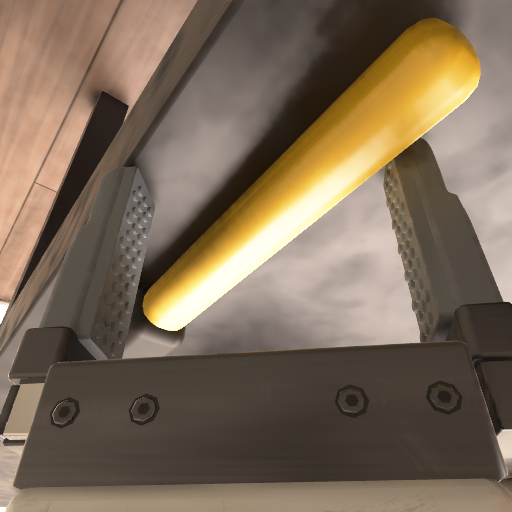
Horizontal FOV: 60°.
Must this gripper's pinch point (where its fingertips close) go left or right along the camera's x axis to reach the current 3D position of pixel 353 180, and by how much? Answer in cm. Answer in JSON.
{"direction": "right", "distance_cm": 2.2}

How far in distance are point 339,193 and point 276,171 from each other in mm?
17

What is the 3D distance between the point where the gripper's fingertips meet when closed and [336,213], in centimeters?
2.9

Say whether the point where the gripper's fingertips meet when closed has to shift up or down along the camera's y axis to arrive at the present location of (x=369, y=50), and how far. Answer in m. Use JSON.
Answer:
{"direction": "up", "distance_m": 0.023}

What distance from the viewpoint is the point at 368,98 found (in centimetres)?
9.4

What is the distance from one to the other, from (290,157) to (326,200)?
0.046 ft

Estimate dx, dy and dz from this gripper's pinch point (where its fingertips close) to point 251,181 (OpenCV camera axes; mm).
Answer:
(-3, 1, 3)

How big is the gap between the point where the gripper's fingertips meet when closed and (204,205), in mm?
22

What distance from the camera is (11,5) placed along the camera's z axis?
2.622 ft

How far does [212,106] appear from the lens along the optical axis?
0.112 meters

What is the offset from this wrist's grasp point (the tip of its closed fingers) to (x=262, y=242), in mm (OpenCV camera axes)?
(0, 20, -4)

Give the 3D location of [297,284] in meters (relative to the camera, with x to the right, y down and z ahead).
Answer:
(0.016, 0.011, 0.171)

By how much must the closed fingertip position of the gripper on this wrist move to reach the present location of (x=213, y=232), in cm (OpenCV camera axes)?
(-1.5, 1.6, 0.6)

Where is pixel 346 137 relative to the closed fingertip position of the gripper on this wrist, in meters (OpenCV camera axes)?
(0.018, -0.003, -0.029)

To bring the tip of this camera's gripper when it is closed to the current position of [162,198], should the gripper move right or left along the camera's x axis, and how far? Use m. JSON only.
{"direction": "left", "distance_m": 0.031}

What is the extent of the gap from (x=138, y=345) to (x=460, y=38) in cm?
13.7

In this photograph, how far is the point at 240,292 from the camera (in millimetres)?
176

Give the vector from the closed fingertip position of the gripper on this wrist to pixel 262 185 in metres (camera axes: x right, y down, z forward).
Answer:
(0.000, 0.004, -0.009)

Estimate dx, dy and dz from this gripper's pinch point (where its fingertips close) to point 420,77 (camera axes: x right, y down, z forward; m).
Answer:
(0.030, -0.012, -0.041)

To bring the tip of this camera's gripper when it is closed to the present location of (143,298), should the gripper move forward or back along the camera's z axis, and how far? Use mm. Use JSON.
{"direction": "forward", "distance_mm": 38}
